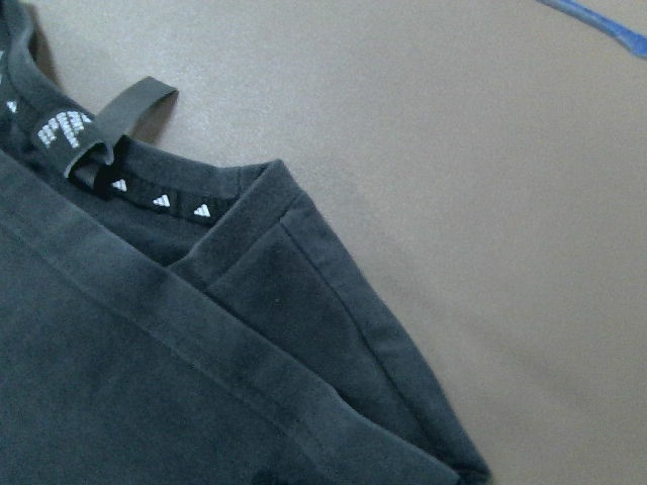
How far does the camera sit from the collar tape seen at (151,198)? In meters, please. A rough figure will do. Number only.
0.18

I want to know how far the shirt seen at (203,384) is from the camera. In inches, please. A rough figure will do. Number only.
6

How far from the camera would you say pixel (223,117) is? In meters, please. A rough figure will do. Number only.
0.19

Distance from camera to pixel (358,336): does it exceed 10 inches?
no

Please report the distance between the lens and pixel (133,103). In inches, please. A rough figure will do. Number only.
8

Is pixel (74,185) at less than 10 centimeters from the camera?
no

